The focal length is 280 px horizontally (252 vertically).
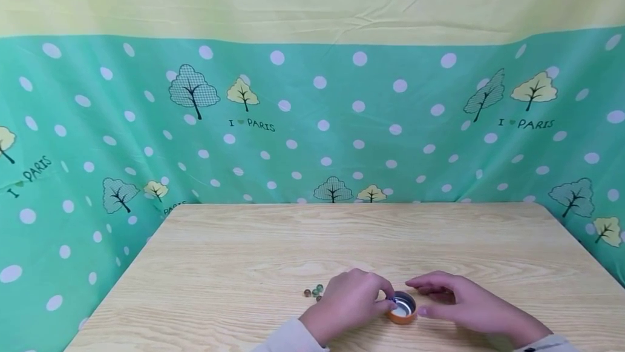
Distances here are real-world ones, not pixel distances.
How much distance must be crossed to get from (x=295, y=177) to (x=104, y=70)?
47.6cm

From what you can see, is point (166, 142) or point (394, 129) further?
point (166, 142)

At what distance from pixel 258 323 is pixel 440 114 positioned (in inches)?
22.14

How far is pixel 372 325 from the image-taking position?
1.565ft

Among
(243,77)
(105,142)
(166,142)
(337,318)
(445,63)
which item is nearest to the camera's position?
(337,318)

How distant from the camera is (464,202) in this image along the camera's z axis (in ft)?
2.447

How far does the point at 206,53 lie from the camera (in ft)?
1.902

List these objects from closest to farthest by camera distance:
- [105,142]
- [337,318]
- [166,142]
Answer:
[337,318], [105,142], [166,142]

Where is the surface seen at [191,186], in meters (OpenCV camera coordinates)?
(-0.337, 0.032, 0.790)

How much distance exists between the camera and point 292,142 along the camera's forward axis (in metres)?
0.655

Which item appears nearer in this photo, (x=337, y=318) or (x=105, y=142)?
(x=337, y=318)

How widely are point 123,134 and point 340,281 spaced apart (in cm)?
60.8

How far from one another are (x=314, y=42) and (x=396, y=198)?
46.2 centimetres

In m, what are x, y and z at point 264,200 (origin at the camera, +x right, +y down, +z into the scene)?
(-0.137, 0.078, 0.797)

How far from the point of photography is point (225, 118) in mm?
654

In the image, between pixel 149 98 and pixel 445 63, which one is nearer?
pixel 445 63

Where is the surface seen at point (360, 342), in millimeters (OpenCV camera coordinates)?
(81, 308, 461)

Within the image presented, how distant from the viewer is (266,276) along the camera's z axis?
582 mm

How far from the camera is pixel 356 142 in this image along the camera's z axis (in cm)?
65.3

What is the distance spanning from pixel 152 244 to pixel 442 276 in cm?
64.7

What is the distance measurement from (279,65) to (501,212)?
0.667m

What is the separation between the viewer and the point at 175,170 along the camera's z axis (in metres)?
0.762

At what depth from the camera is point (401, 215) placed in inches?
28.56
